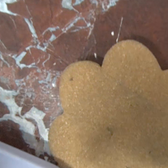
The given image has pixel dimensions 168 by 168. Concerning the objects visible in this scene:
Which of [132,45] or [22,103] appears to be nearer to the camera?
[132,45]

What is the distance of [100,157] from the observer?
118mm

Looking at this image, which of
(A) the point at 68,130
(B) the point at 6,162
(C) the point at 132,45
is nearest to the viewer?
(C) the point at 132,45

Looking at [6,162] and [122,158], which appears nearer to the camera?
[122,158]

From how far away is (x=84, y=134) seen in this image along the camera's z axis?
4.71 inches

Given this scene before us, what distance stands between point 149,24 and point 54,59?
72 mm

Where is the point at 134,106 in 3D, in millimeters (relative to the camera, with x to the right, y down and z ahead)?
(36, 15, 107)

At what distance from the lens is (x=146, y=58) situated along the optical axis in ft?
0.33

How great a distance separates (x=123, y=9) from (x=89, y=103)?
0.214 ft

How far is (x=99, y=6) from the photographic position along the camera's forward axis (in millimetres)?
112

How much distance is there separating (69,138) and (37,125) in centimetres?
2.9

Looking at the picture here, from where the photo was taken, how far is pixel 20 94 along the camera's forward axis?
138 millimetres

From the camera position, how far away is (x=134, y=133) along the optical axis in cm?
11.0

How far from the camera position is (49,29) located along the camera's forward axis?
125 millimetres

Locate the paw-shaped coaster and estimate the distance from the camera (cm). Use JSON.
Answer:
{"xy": [129, 125], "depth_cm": 11.0}

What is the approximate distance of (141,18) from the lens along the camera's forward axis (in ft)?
0.34

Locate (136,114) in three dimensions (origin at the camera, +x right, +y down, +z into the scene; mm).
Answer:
(38, 20, 108)

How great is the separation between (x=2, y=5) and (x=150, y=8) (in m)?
0.10
